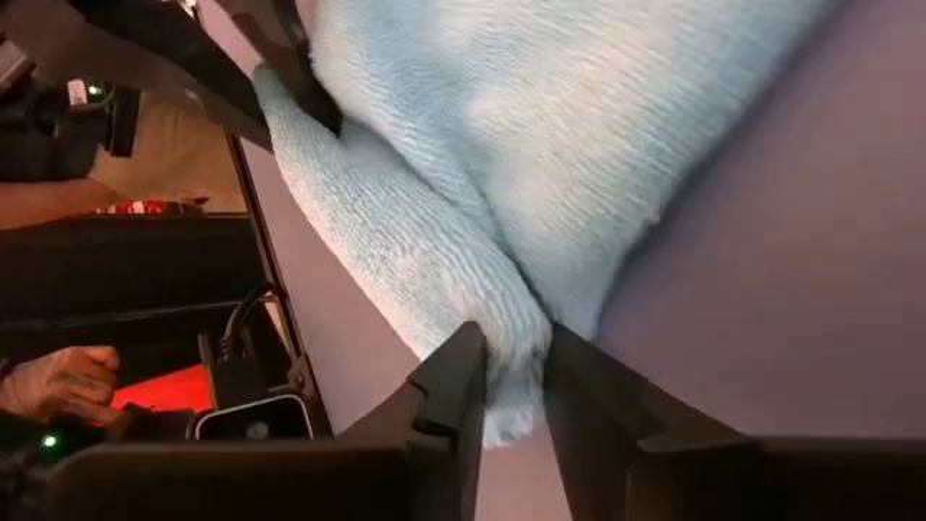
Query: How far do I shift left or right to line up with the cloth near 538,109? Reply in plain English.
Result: From here, 0.7 cm right.
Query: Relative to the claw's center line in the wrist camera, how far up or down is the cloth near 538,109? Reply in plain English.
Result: Moving 5.1 cm up aligns it.
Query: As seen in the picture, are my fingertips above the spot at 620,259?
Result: No.
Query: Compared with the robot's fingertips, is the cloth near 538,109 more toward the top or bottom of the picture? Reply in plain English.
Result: The cloth near 538,109 is nearer the top of the picture than the robot's fingertips.
